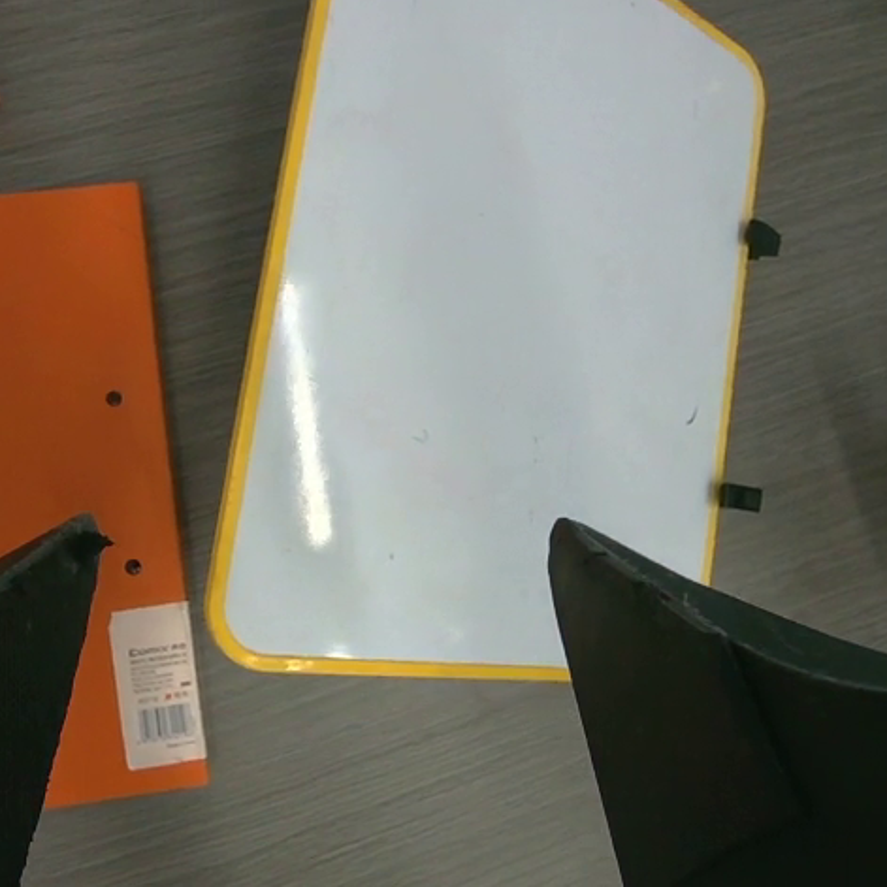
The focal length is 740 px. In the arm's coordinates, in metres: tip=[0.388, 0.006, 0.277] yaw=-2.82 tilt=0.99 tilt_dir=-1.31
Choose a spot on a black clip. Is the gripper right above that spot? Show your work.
Black clip: pixel (763, 238)
Where the gripper would land: (301, 527)
Gap right in the picture ≈ 0.261 m
Gap up in the picture ≈ 0.161 m
Picture right, in the arm's axes = (cos(yaw), sin(yaw)) = (cos(-2.82), sin(-2.82)) = (-0.949, -0.316)
Picture up, in the arm's axes = (-sin(yaw), cos(yaw)) = (0.316, -0.949)
Move = gap right × picture right + gap up × picture up = 0.261 × (-0.949, -0.316) + 0.161 × (0.316, -0.949) = (-0.197, -0.235) m
Target = tip + move = (0.388, 0.006) + (-0.197, -0.235) = (0.191, -0.229) m
Length of the move = √((-0.197)² + (-0.235)²) = 0.307 m
Lined up (within 0.02 m)? 0.307 ≥ 0.02, so no
